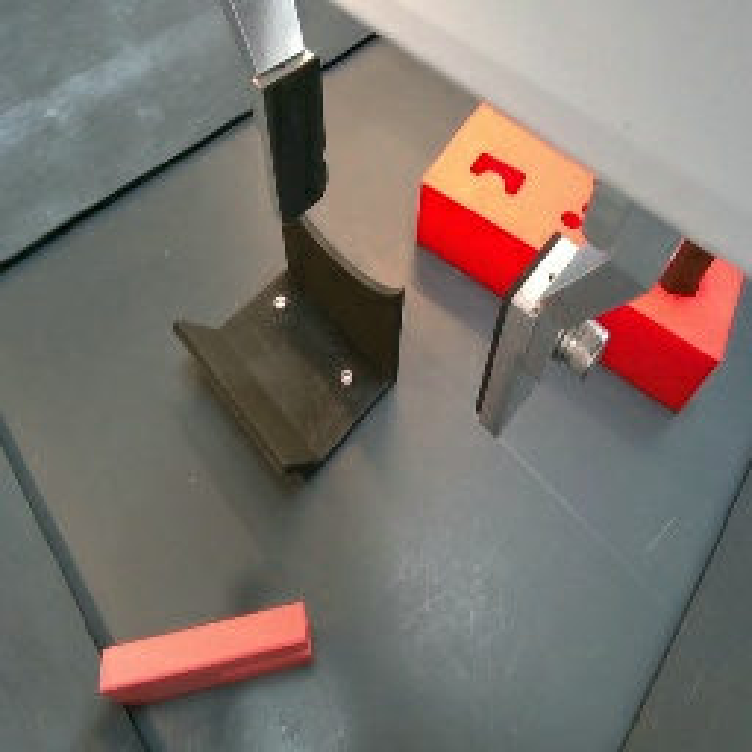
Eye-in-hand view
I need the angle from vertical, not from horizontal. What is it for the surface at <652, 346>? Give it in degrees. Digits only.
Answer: 1
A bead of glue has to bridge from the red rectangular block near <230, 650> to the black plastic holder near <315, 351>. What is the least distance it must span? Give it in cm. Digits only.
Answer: 6
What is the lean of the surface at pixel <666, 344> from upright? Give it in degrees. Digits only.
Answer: 1
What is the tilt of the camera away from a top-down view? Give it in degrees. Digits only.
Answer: 35
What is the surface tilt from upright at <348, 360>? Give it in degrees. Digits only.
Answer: 89
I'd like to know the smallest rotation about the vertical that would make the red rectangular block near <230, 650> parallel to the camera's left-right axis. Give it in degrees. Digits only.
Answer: 11
